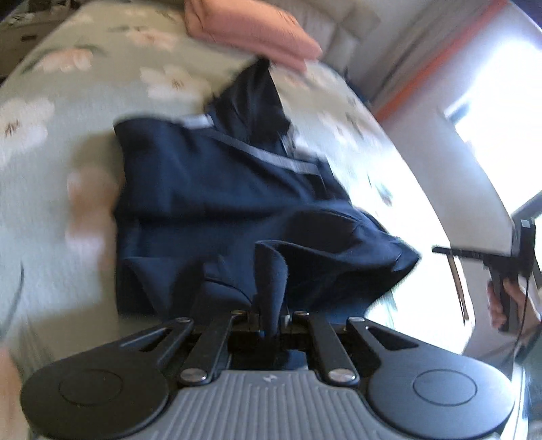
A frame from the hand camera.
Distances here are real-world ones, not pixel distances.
From the spot at pixel 415,226 to the spot at pixel 426,214 it is ten inches.
The estimated distance from the spot at pixel 78,340 to the spot at pixel 346,88 is seventy-one inches.
Looking at the spot at pixel 429,130 and the spot at pixel 233,57, the camera sits closer to the spot at pixel 233,57.
